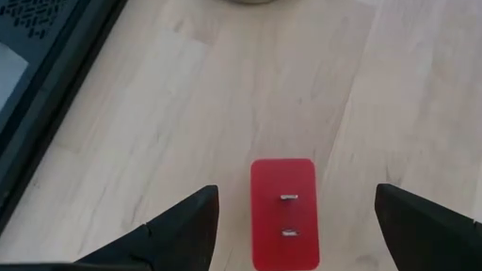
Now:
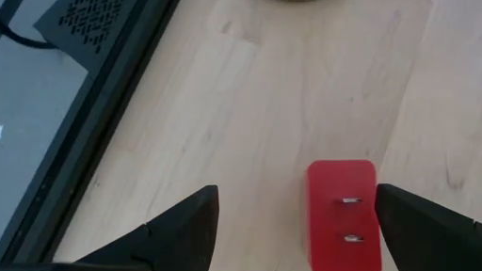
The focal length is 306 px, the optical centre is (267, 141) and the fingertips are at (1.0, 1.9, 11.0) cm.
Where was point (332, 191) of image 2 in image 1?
[273, 189]
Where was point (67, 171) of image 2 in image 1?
[1, 173]
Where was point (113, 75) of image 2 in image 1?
[54, 72]
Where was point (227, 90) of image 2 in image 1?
[178, 89]
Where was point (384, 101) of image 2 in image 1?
[331, 102]
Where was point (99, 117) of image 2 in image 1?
[38, 114]
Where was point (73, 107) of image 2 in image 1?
[10, 104]
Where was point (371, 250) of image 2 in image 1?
[308, 244]
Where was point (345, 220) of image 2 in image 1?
[286, 216]
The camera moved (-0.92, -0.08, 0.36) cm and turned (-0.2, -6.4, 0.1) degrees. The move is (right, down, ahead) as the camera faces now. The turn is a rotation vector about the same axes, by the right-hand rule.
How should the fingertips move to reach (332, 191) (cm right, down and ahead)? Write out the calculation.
Same point in image 1: (273, 189)
Lens distortion: small
Without the rotation = (273, 189) rotated by (0.2, 6.4, -0.1) degrees = (307, 188)
Parallax in x = 307 - 332 = -25 px
Pixels from centre = 307 - 267 = 40 px
Depth = (focal length · move right - pixels from centre · move ahead) / parallax = (306 · (-0.92) - 40 · 0.36) / (-25) = (-281.52 - 14.4) / (-25) = -295.92 / (-25) = 11.8 cm
Right of the camera = (x - centre x) · depth / focal length = (332 - 267) · 11.8 / 306 = 2.5 cm
Down from the camera = (y - centre y) · depth / focal length = (191 - 141) · 11.8 / 306 = 1.9 cm
Offset = (right, down, depth) - fingertips = (2.5, 1.9, 11.8) - (1.0, 1.9, 11.0) = (1.5, 0.0, 0.8) cm
Between the fingers? maybe
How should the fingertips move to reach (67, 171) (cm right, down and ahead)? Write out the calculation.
Same point in image 1: (1, 173)
Lens distortion: small, but the parallax is too slight for a reliable depth
Estimated depth ≈ 17.1 cm
Right of the camera = (x - centre x) · depth / focal length = (67 - 267) · 17.1 / 306 = -11.2 cm
Down from the camera = (y - centre y) · depth / focal length = (171 - 141) · 17.1 / 306 = 1.7 cm
Offset = (right, down, depth) - fingertips = (-11.2, 1.7, 17.1) - (1.0, 1.9, 11.0) = (-12.2, -0.2, 6.1) cm
Between the fingers? no
